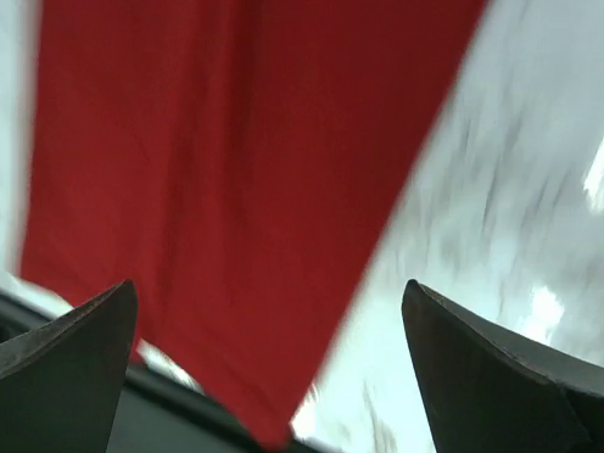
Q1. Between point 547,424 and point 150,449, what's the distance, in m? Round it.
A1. Roughly 0.33 m in a straight line.

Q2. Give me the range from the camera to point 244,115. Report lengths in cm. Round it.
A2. That's 23 cm.

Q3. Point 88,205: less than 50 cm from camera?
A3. Yes

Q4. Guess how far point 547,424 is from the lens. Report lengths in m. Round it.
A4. Point 547,424 sits about 0.07 m away.

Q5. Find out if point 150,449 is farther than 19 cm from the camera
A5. Yes

